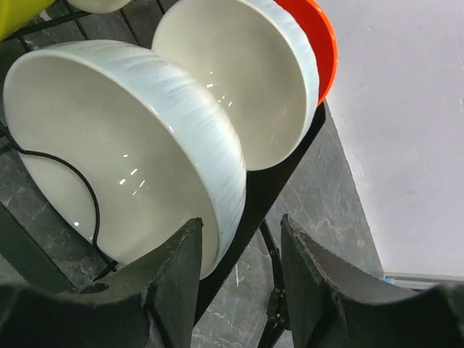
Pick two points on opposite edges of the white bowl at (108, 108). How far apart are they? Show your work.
Actual size ≈ 9.8 cm
Edges: (56, 45), (221, 256)
Size in pixels = √((221 - 56)² + (256 - 45)²) = 268 px
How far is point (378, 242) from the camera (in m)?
0.67
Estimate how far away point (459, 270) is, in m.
0.62
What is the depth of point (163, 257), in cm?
9.6
